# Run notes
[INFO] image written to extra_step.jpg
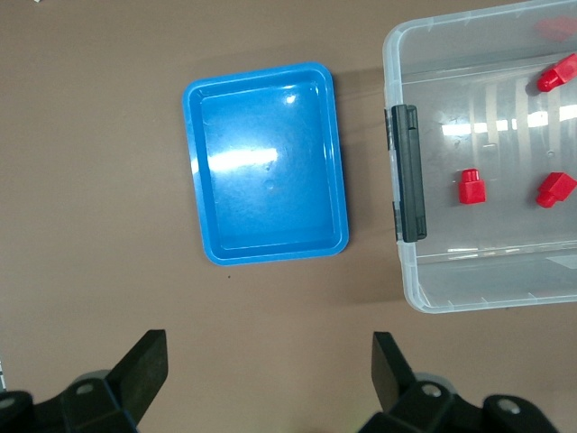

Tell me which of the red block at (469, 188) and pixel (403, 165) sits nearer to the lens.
pixel (403, 165)
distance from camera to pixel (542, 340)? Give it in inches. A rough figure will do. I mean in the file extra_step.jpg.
25
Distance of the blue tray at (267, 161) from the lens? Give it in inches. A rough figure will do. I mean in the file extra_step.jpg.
25
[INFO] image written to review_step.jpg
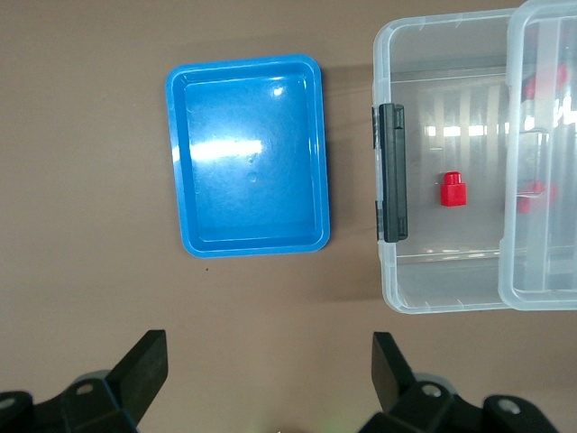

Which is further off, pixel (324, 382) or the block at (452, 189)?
pixel (324, 382)
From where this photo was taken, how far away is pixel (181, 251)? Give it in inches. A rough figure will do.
26
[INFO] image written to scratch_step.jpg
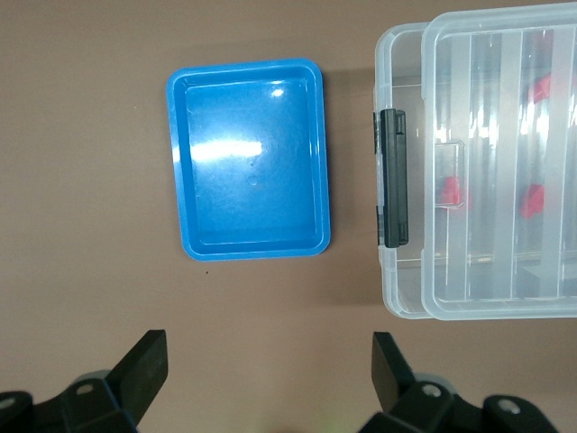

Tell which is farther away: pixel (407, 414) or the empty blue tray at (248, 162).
empty blue tray at (248, 162)
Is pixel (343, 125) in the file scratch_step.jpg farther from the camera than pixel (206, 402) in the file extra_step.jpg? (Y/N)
N.
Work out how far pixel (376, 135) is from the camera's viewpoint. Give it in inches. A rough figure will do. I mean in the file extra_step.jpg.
24
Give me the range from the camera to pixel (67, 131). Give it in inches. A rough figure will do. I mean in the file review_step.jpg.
25
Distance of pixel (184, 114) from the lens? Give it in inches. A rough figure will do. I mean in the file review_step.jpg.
24
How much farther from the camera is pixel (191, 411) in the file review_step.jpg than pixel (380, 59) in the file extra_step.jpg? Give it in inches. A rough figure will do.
4
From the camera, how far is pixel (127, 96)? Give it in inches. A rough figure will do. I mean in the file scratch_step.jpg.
24
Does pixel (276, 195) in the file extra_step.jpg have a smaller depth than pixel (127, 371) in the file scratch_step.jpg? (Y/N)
N.
